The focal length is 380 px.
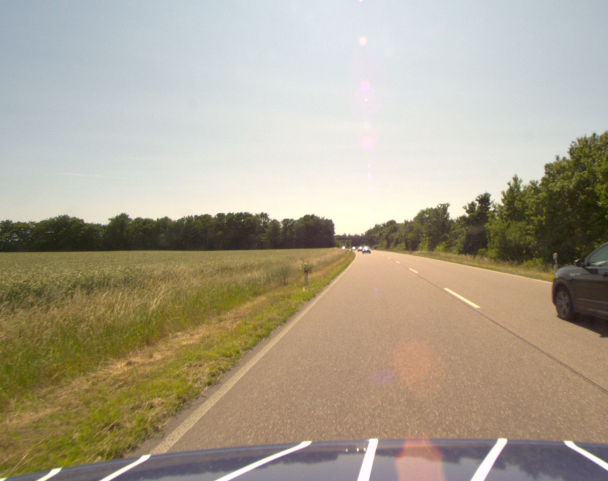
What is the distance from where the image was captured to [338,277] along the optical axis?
2049cm

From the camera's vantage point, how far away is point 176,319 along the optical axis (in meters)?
9.18

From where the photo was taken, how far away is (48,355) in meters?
6.74

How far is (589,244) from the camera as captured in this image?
20097 mm

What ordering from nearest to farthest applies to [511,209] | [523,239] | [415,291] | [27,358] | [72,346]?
[27,358] → [72,346] → [415,291] → [523,239] → [511,209]

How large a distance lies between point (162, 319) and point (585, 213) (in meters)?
20.8

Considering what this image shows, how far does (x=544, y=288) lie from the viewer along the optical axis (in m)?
11.8

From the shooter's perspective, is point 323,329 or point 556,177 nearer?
point 323,329

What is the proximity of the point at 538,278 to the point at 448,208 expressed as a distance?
155 feet

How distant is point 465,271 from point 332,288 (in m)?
9.55

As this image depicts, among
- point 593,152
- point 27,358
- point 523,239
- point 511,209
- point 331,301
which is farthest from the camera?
point 511,209

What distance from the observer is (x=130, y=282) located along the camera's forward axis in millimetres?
13632

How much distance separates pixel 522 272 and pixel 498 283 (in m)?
4.81

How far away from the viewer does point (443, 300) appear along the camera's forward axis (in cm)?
1058

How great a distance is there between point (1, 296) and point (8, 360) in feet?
14.5

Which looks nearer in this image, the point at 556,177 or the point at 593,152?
the point at 593,152

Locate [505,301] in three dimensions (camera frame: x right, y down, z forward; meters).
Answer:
(5.67, 1.70, 9.75)

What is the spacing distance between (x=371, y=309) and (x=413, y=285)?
18.1 ft

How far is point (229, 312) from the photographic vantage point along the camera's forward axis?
11365 mm

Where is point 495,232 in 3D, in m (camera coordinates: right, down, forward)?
(15.14, -0.61, 27.50)

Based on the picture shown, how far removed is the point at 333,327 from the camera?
787 centimetres

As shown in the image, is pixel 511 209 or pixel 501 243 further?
pixel 511 209

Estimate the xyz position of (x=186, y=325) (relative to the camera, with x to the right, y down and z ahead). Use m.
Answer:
(-2.55, 1.96, 9.31)
